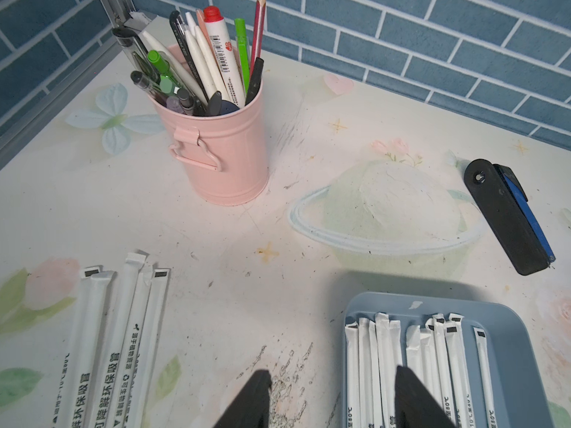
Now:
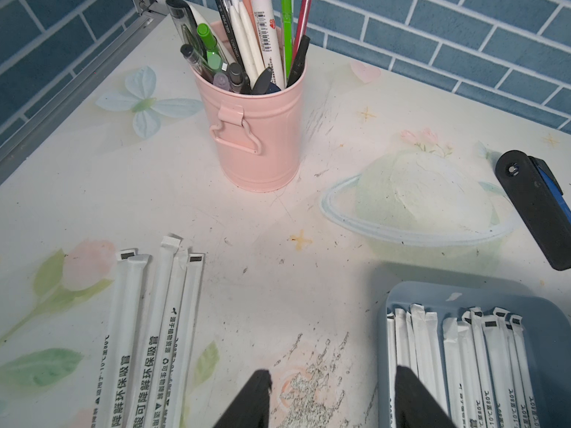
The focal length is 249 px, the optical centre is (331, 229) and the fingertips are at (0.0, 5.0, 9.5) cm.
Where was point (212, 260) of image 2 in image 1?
[177, 275]
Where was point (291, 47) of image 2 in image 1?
[248, 67]
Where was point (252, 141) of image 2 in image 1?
[211, 159]
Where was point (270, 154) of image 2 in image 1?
[232, 170]
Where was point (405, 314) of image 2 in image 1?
[368, 323]
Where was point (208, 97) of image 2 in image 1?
[164, 118]
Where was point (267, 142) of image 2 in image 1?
[227, 159]
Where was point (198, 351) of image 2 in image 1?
[160, 367]
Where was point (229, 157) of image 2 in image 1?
[194, 173]
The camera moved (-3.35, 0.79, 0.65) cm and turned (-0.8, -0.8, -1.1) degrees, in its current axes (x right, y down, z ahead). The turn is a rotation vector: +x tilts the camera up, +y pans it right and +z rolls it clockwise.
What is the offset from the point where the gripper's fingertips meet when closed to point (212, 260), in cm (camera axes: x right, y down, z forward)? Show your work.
In image 1: (177, 275)
Lens distortion: small
Without the rotation = (177, 275) rotated by (0.8, 0.8, 1.1) degrees = (181, 268)
Parallax in x = 181 − 212 = -31 px
Pixels from centre = 181 − 331 = -150 px
Depth = (focal length × move right − pixels from centre × move ahead) / parallax = (249 × (-3.35) − (-150) × 0.65) / (-31) = (-834.15 − (-97.5)) / (-31) = -736.65 / (-31) = 23.8 cm
Right of the camera ≈ -11.4 cm
Down from the camera ≈ 2.7 cm
From the fingertips = (right, down, depth) − fingertips = (-11.4, 2.7, 23.8) − (0.0, 5.0, 9.5) = (-11.4, -2.3, 14.3) cm
Between the fingers? no
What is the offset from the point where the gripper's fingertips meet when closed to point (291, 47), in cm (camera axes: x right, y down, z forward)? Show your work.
In image 1: (248, 67)
Lens distortion: small
Without the rotation = (248, 67) rotated by (0.8, 0.8, 1.1) degrees = (254, 61)
Parallax in x = 254 − 291 = -37 px
Pixels from centre = 254 − 331 = -77 px
Depth = (focal length × move right − pixels from centre × move ahead) / parallax = (249 × (-3.35) − (-77) × 0.65) / (-37) = (-834.15 − (-50.05)) / (-37) = -784.1 / (-37) = 21.2 cm
Right of the camera ≈ -3.4 cm
Down from the camera ≈ -14.7 cm
From the fingertips = (right, down, depth) − fingertips = (-3.4, -14.7, 21.2) − (0.0, 5.0, 9.5) = (-3.4, -19.7, 11.7) cm
Between the fingers? no
